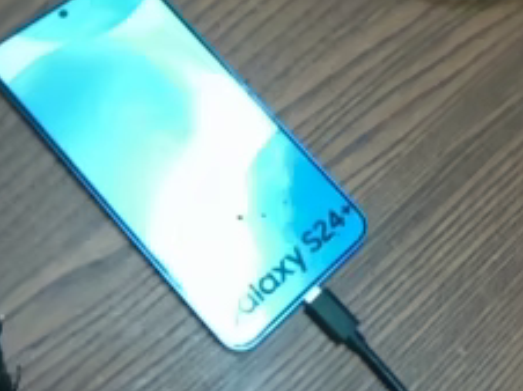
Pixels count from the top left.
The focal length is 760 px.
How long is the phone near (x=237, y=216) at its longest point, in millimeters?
156 mm
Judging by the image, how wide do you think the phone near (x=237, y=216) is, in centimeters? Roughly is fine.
7 cm
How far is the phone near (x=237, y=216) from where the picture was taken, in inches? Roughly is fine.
12 in
